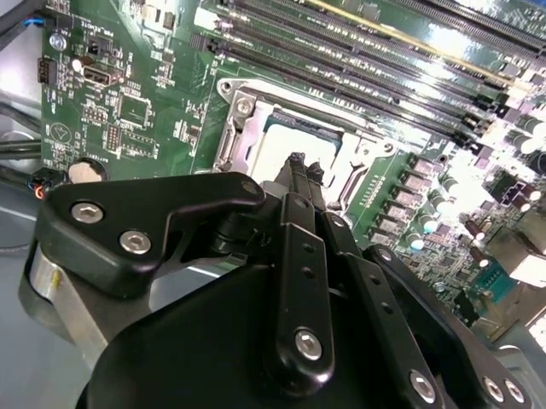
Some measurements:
Does the surface at (125,115) fall at a range of less than 40 cm from the camera? yes
Let me know the depth of the surface at (531,135). Somewhere near 17 cm.
depth of the surface at (130,129) Looks like 19 cm.
Is the surface at (380,175) more than 10 cm from where the picture was taken? yes
What's the camera's distance to the surface at (452,131)? The depth is 18 cm.
